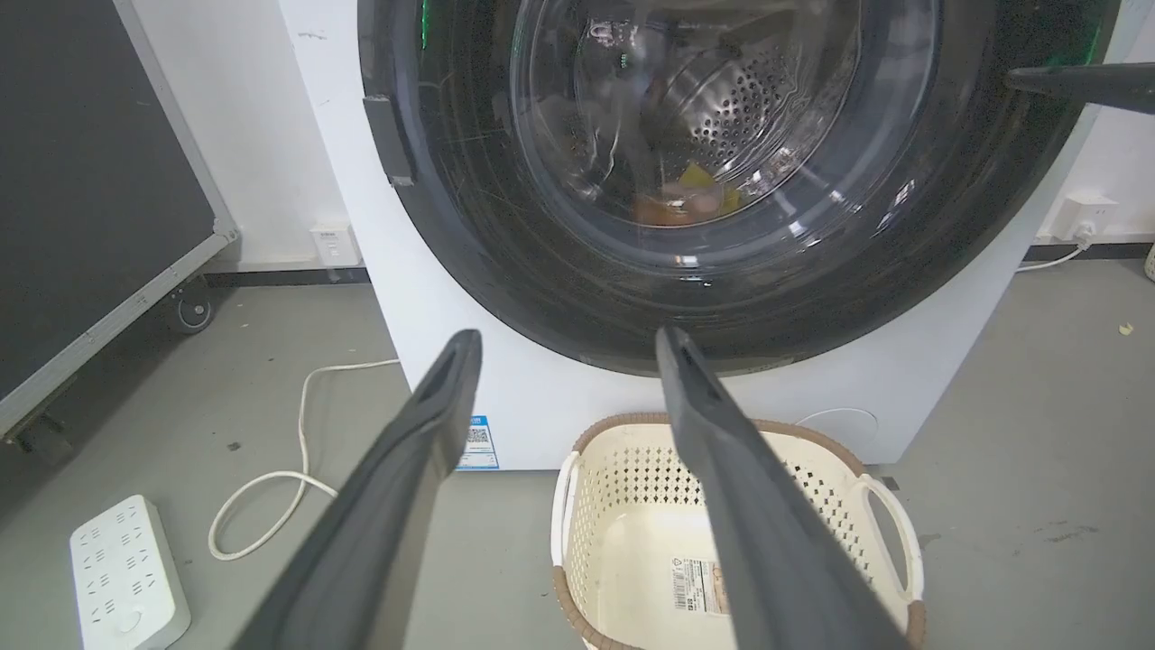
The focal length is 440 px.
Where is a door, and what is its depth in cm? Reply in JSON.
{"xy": [469, 225], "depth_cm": 35.7}
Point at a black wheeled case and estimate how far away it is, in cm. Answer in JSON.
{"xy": [90, 181], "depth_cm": 70.1}
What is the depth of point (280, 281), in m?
1.107
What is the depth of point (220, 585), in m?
0.530
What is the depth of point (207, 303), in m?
0.996
